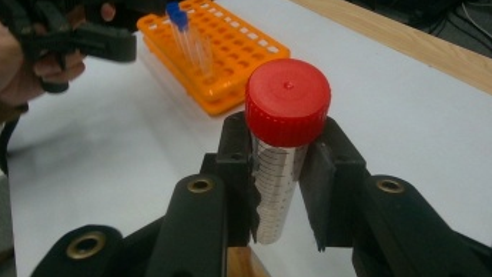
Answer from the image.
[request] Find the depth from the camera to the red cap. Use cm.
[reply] roughly 7.7 cm
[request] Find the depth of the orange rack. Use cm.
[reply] roughly 39.5 cm
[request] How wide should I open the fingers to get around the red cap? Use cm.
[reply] roughly 2.0 cm
